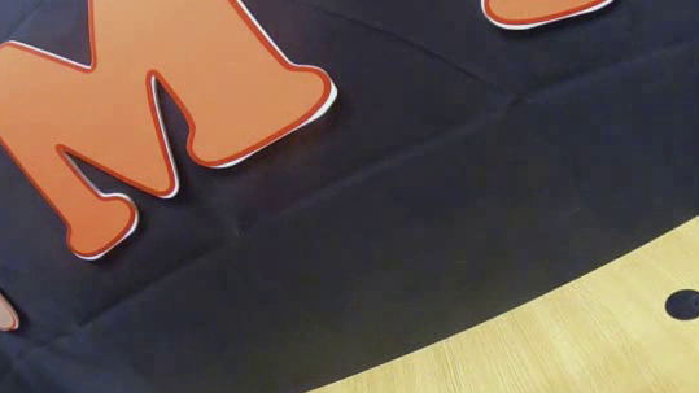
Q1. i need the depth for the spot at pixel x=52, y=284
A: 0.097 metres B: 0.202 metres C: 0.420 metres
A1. C

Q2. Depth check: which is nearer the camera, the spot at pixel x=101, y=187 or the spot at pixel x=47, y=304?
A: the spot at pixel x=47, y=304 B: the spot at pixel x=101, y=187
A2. B

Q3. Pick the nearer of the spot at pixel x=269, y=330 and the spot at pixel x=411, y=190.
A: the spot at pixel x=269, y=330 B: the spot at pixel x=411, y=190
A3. B

